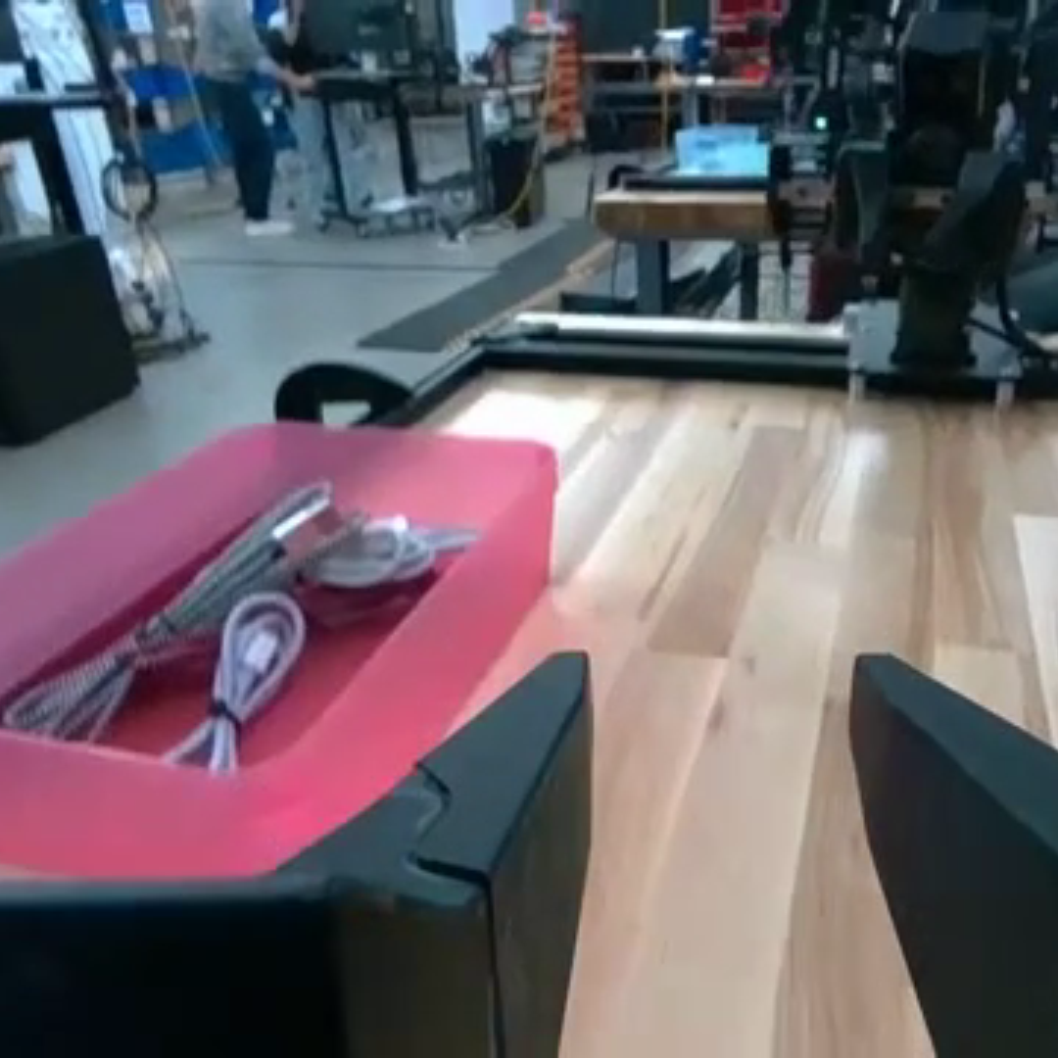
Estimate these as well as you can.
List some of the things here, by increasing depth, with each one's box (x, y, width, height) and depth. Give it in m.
- braided gray cable: [0, 485, 344, 256], 0.368 m
- white cable: [0, 485, 476, 288], 0.394 m
- black floor mat: [359, 220, 246, 133], 4.215 m
- black box: [485, 132, 59, 97], 4.898 m

